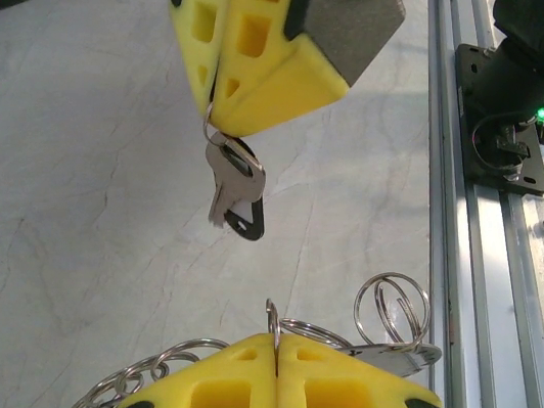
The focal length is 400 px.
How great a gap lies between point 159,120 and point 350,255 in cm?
18.9

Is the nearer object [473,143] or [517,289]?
[517,289]

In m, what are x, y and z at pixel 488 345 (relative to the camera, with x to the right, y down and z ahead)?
(0.141, 0.092, 0.259)

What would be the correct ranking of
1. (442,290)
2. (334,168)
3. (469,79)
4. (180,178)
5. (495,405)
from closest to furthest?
(495,405), (442,290), (180,178), (334,168), (469,79)

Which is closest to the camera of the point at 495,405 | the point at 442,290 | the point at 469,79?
the point at 495,405

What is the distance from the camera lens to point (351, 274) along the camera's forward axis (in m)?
0.274

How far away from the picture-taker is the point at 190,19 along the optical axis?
11.4cm

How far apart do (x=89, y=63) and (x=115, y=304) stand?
0.233 m

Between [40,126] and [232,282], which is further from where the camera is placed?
[40,126]

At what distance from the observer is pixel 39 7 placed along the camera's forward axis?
398mm

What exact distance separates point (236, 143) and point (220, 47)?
28 millimetres

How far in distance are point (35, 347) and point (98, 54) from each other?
264 millimetres

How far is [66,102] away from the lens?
1.087 feet

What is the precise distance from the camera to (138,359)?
0.746 feet

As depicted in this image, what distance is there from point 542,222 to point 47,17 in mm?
487

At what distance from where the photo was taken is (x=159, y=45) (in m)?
0.389

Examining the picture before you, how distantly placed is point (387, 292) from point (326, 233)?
58mm

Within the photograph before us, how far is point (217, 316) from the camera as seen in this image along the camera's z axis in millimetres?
247

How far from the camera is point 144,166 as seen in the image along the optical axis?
0.305 meters

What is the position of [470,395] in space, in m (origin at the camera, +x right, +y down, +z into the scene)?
(0.120, 0.116, 0.239)

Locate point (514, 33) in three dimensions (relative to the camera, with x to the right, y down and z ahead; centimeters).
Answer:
(18.6, -13.1, 30.4)

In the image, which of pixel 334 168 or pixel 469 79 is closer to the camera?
pixel 334 168

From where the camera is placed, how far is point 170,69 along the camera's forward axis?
37.2 centimetres
